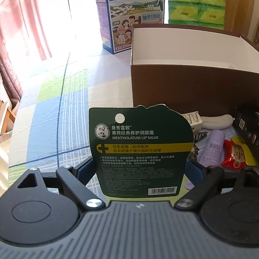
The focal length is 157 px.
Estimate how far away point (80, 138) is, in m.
0.276
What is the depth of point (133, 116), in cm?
11.2
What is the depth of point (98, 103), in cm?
33.5
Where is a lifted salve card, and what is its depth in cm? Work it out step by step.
Pixel: (140, 148)
Endpoints: (91, 154), (191, 149)
Span in pixels = √((191 - 91)² + (154 - 149)²) = 100 px
Physical span ≈ 8.0 cm
Distance = focal length × physical span / span in pixels = 157 × 8.0 / 100 = 12.6 cm
